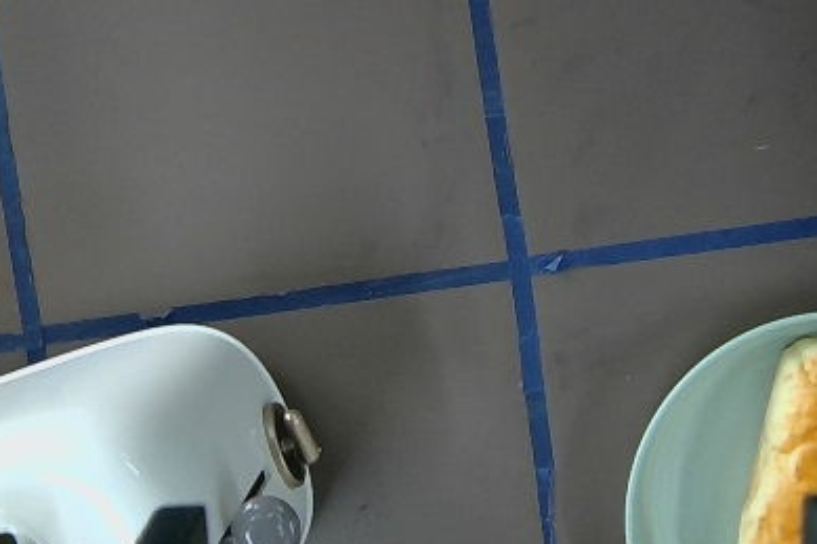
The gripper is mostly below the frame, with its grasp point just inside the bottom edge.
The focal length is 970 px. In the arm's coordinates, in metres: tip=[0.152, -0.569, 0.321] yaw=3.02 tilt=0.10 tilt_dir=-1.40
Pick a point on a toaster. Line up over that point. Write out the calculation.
Toaster: at (22, 463)
Going straight down, the gripper lands at: (471, 284)
Gap right in the image ~ -0.155 m
Gap up in the image ~ -0.039 m
Image right, in the arm's axes = (cos(yaw), sin(yaw)) = (cos(3.02), sin(3.02)) = (-0.993, 0.121)
Image up, in the arm's axes = (-sin(yaw), cos(yaw)) = (-0.121, -0.993)
Move = gap right * image right + gap up * image up = -0.155 * (-0.993, 0.121) + (-0.039) * (-0.121, -0.993) = (0.159, 0.020) m
Goal = tip + move = (0.152, -0.569) + (0.159, 0.020) = (0.311, -0.549) m
Distance to move = sqrt(0.159**2 + 0.020**2) = 0.160 m
Lined up before moving (within 0.02 m)? 0.160 >= 0.02, so no
